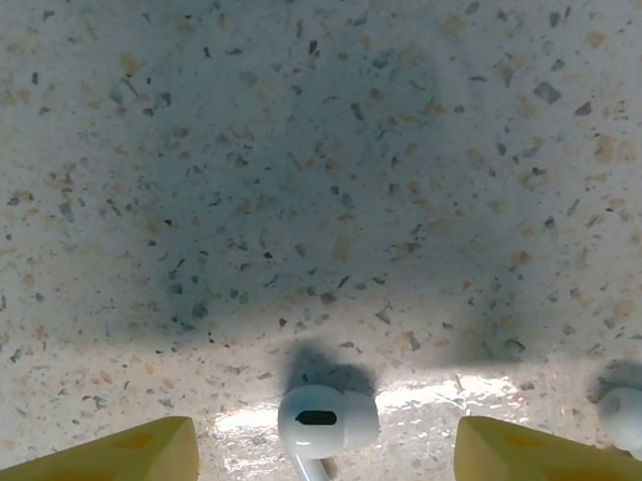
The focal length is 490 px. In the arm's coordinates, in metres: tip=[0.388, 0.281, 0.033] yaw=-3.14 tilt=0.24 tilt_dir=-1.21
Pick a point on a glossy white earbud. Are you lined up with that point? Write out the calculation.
Glossy white earbud: pixel (323, 428)
Spot straight below the gripper: (328, 421)
Offset right in the image ≈ -0.001 m
Offset up in the image ≈ -0.001 m
Image right, in the arm's axes = (cos(yaw), sin(yaw)) = (cos(-3.14), sin(-3.14)) = (-1.000, -0.002)
Image up, in the arm's axes = (-sin(yaw), cos(yaw)) = (0.002, -1.000)
Move = offset right × image right + offset up × image up = -0.001 × (-1.000, -0.002) + (-0.001) × (0.002, -1.000) = (0.001, 0.001) m
New position = tip + move = (0.388, 0.281) + (0.001, 0.001) = (0.389, 0.282) m
Length of the move = √(0.001² + 0.001²) = 0.001 m
Lined up (within 0.02 m)? 0.001 < 0.02, so yes
